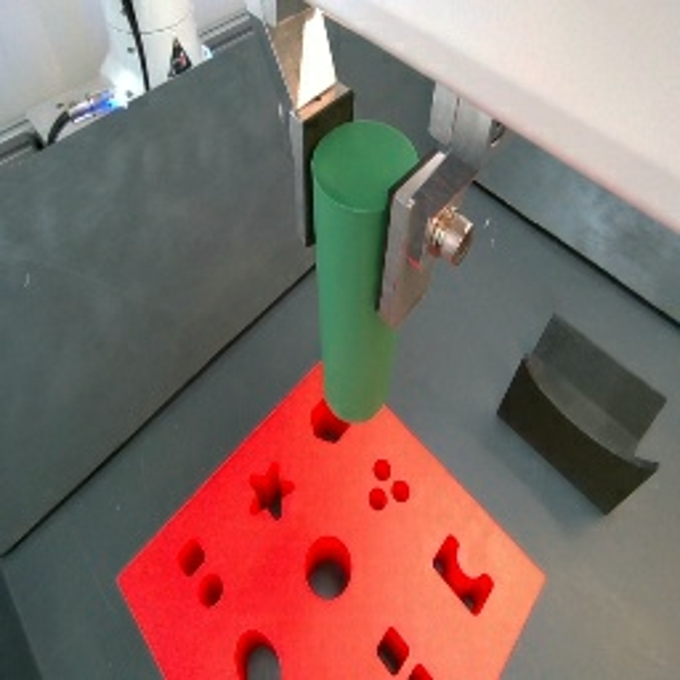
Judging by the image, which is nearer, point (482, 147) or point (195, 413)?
point (482, 147)

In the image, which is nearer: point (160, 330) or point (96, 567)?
point (96, 567)

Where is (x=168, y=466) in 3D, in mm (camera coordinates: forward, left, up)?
(403, 159, -90)

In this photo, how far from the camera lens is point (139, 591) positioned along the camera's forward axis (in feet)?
0.993

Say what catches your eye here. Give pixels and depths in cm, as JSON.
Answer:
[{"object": "dark curved holder", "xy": [585, 405], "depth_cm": 43.9}]

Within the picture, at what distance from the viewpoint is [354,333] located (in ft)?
0.514

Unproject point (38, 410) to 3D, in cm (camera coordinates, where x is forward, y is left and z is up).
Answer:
(36.8, 26.2, -4.5)

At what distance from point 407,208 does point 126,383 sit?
37.8 cm

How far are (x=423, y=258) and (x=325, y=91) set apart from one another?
0.054m

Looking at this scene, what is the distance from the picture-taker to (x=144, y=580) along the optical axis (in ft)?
1.005

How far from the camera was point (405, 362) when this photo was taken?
46.5 centimetres

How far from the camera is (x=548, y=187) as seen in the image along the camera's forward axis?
1.835 feet

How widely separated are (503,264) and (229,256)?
0.345 meters

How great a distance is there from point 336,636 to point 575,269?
1.502 ft

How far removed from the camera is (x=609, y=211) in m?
0.519

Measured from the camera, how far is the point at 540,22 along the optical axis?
61 millimetres

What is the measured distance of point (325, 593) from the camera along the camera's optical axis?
1.125ft

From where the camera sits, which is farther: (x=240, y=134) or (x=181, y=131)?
(x=240, y=134)
